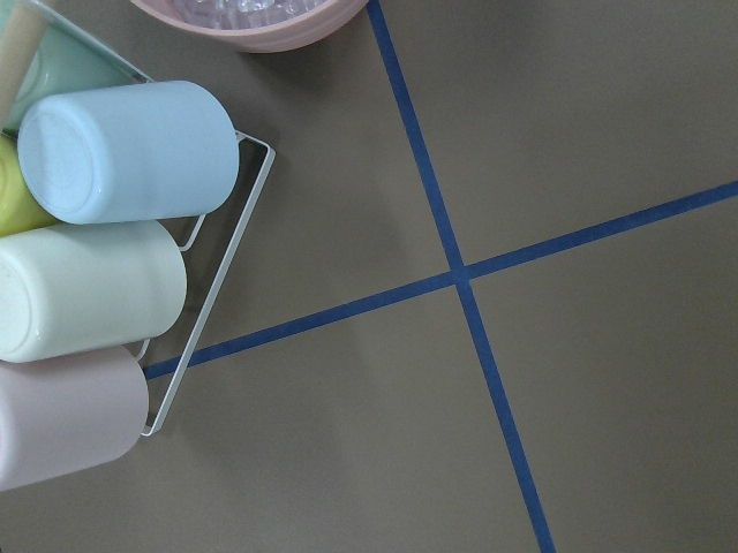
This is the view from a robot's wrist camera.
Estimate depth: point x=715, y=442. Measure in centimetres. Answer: 36.1
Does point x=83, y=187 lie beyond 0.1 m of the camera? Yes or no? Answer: yes
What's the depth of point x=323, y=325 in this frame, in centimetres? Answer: 38.7
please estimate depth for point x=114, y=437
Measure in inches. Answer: 11.4
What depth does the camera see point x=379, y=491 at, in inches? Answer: 15.1
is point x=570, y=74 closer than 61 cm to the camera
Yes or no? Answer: yes
